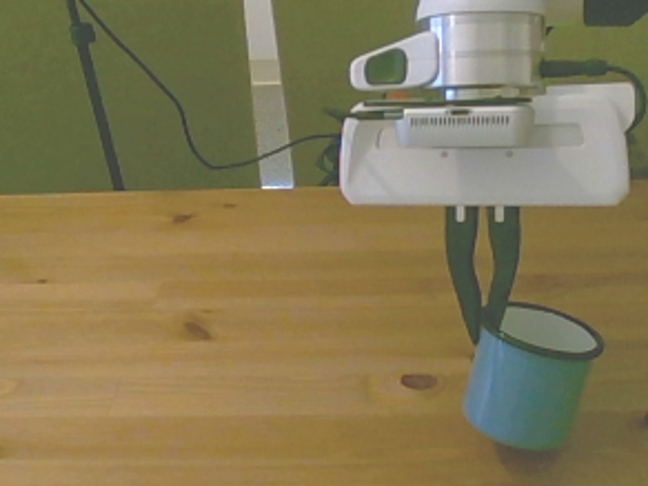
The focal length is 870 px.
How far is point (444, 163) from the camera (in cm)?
60.0
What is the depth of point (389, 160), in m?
0.61
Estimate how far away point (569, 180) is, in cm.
57.7
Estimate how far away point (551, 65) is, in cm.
58.2
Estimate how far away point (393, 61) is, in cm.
58.5
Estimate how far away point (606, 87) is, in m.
0.57
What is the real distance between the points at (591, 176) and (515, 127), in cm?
6.0
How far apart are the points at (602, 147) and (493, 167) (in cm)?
7.2
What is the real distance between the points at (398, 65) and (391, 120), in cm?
4.2
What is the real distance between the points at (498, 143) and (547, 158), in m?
0.03
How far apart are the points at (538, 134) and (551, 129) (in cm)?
0.9
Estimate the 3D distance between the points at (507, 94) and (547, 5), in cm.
10.3
